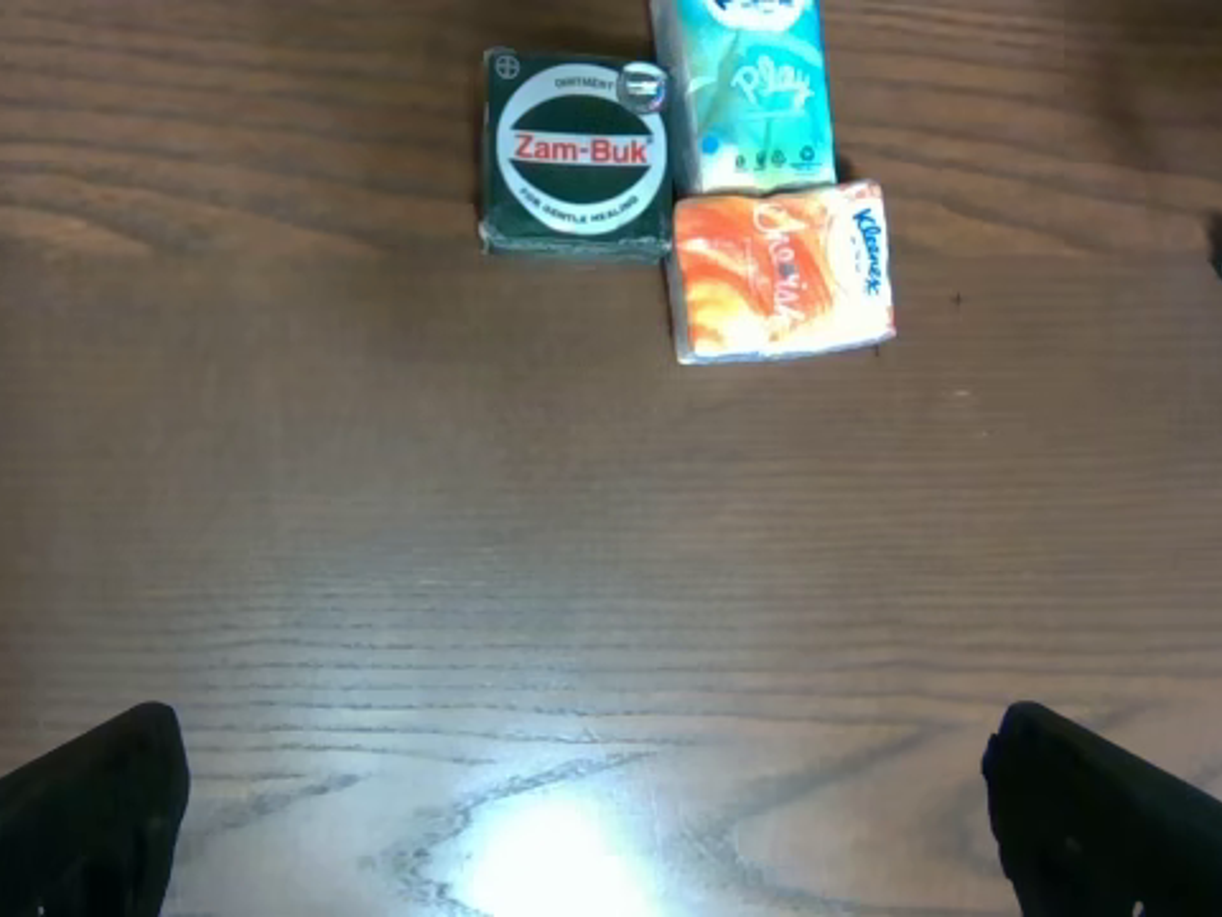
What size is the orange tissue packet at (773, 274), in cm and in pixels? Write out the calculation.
True size ≈ 7.3 cm
Edges: (670, 284), (888, 263)
Size in pixels = √((888 − 670)² + (284 − 263)²) = 219 px
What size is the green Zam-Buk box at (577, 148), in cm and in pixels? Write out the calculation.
True size ≈ 6.5 cm
Edges: (574, 256), (580, 57)
Size in pixels = √((580 − 574)² + (256 − 57)²) = 199 px
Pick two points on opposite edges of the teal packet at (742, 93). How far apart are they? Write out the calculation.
True size ≈ 5.0 cm
Edges: (673, 100), (825, 85)
Size in pixels = √((825 − 673)² + (100 − 85)²) = 153 px
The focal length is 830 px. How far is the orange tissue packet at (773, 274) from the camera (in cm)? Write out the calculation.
Depth = focal length × true size / size in pixels = 830 × 7.3 / 219 = 27.7 cm
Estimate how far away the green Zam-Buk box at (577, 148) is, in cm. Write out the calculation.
Depth = focal length × true size / size in pixels = 830 × 6.5 / 199 = 27.1 cm
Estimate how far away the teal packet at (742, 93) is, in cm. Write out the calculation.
Depth = focal length × true size / size in pixels = 830 × 5.0 / 153 = 27.1 cm
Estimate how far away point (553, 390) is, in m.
0.295
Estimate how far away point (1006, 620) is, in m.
0.319
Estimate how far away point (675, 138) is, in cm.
27.6
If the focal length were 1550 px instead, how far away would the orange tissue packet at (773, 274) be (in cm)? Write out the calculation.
Depth = focal length × true size / size in pixels = 1550 × 7.3 / 219 = 51.7 cm
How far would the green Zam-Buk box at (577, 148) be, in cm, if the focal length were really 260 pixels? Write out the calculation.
Depth = focal length × true size / size in pixels = 260 × 6.5 / 199 = 8.5 cm
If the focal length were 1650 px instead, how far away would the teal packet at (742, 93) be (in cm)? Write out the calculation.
Depth = focal length × true size / size in pixels = 1650 × 5.0 / 153 = 53.9 cm
